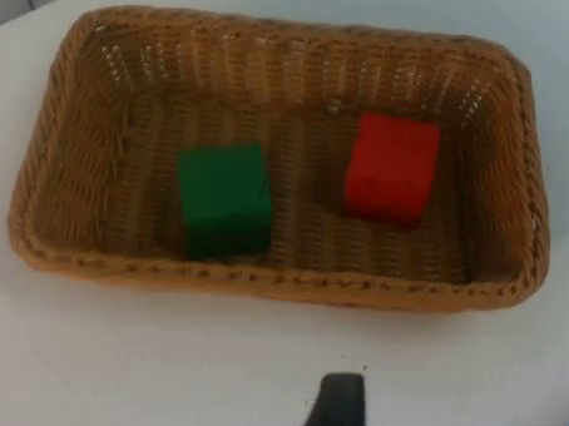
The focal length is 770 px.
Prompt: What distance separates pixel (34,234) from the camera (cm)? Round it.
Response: roughly 41 cm

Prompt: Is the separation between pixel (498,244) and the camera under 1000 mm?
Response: yes

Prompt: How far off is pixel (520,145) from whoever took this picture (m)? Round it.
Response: roughly 0.45 m

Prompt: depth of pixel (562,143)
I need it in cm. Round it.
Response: roughly 54 cm

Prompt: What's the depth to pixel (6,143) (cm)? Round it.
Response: roughly 52 cm

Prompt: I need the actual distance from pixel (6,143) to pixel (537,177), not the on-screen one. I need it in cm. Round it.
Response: roughly 34 cm

